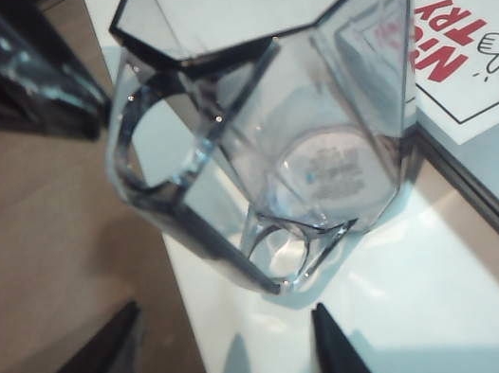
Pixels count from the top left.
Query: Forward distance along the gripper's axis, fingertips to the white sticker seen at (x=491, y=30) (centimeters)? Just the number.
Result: 12.0
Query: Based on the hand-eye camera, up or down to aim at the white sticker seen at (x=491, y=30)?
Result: up
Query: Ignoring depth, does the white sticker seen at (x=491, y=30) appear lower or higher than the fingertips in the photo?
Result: higher
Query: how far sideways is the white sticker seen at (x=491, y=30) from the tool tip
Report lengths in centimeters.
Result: right: 9.9
